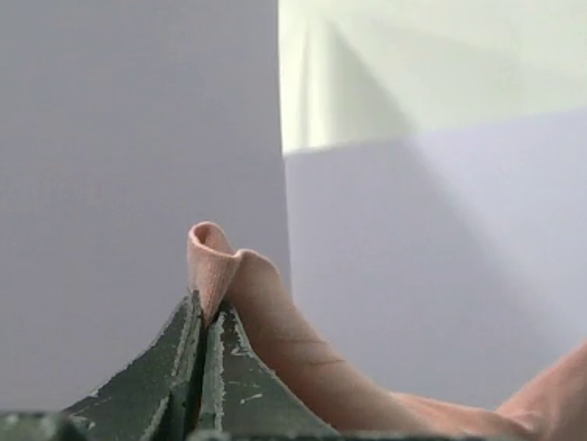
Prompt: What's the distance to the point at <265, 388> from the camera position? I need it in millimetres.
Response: 90

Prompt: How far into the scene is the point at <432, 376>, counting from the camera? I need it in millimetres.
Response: 978

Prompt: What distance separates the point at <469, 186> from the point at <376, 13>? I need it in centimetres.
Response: 39.5

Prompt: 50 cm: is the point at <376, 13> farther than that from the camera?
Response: Yes

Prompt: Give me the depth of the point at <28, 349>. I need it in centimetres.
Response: 76.1

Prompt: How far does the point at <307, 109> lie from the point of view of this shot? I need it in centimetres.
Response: 123.8

